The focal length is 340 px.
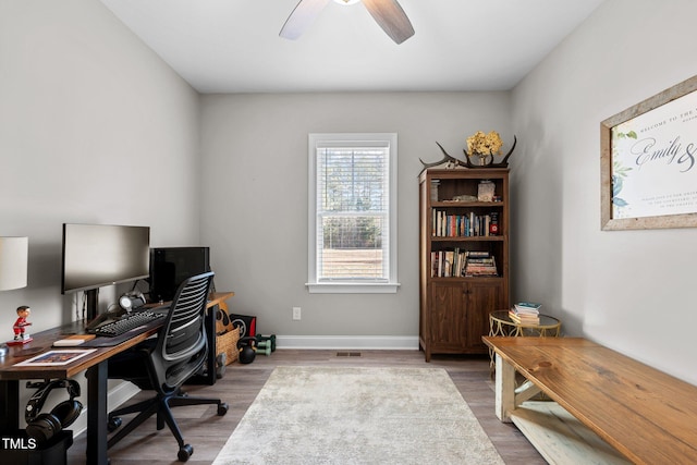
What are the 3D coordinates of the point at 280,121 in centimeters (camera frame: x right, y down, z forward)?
(-73, -119, 363)

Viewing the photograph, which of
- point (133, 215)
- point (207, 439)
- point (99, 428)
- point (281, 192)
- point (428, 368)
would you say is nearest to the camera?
point (99, 428)

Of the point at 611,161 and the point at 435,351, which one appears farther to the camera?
the point at 435,351

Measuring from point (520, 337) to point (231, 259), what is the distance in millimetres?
2793

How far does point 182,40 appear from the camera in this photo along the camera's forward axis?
268 centimetres

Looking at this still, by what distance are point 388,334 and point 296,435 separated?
173 cm

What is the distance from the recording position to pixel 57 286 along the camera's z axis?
6.35 feet

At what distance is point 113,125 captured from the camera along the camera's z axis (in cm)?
238

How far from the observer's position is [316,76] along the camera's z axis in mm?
3254

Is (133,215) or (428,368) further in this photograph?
(428,368)

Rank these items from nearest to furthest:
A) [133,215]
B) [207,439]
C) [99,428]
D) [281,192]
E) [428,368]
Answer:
[99,428] < [207,439] < [133,215] < [428,368] < [281,192]

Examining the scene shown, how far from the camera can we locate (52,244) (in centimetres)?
191

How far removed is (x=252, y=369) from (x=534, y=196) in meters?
2.99

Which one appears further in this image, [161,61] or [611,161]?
[161,61]

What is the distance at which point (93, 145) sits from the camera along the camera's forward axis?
2193 mm

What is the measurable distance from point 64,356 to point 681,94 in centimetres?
310

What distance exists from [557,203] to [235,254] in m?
3.06

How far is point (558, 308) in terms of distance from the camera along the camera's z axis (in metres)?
2.73

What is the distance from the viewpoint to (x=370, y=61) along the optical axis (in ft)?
9.74

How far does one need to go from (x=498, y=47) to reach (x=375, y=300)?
2.55 m

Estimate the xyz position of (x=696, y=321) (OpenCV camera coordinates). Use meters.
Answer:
(1.66, 0.43, 1.62)

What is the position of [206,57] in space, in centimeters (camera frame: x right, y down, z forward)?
(-122, -150, 292)

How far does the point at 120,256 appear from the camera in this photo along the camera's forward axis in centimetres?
222
